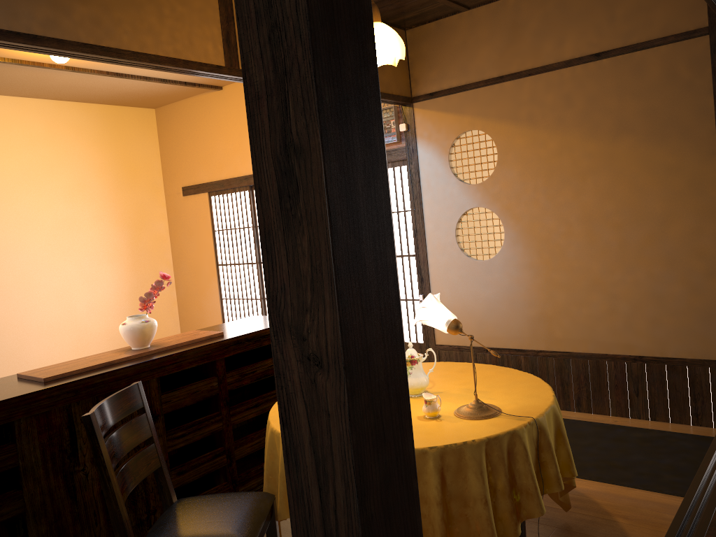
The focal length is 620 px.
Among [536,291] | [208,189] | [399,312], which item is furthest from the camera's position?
[208,189]

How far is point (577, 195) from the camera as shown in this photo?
4.33 m

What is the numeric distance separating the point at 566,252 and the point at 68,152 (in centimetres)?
503

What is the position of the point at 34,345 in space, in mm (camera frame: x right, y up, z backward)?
(-3171, -927, -6078)

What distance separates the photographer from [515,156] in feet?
15.0

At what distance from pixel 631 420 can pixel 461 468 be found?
8.08 ft

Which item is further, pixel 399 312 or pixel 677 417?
pixel 677 417

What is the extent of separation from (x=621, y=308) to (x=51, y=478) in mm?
3526

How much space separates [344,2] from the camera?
65 cm

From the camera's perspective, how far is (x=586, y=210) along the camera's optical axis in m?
4.30

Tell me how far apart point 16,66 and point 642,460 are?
5.41m

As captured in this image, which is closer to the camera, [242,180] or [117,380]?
[117,380]

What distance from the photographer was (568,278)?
14.5 feet

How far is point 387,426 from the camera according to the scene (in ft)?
2.23

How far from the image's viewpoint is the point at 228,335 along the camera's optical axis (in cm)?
346

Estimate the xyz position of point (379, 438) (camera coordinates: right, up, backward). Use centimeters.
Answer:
(2, -20, -67)

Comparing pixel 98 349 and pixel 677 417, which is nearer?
pixel 677 417

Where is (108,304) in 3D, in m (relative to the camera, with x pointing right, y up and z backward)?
(-2.69, -0.58, -6.70)

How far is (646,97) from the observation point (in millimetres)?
3996

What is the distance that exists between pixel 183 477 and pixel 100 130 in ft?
15.6

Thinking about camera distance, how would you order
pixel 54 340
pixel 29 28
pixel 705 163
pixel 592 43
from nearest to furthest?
pixel 29 28
pixel 705 163
pixel 592 43
pixel 54 340

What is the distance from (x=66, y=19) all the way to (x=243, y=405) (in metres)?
2.13

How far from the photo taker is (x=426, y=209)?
5.10 m
